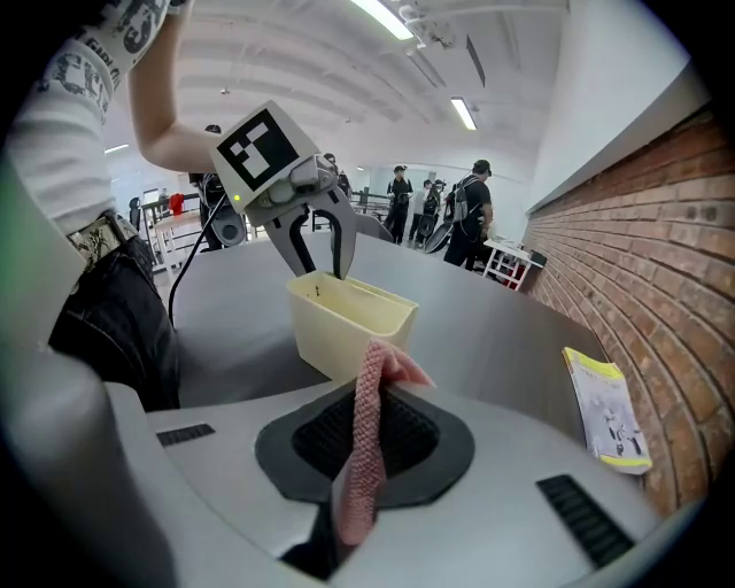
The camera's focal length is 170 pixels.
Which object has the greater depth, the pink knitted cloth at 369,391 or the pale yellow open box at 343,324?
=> the pale yellow open box
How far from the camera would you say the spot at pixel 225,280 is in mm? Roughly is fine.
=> about 351 mm
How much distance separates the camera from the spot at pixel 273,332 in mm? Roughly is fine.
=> about 245 mm
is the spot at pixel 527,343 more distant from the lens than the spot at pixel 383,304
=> yes
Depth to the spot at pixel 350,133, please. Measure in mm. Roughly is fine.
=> about 4506 mm
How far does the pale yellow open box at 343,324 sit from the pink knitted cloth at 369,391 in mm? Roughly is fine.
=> about 70 mm
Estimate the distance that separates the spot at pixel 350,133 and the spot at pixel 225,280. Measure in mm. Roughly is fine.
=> about 6610 mm
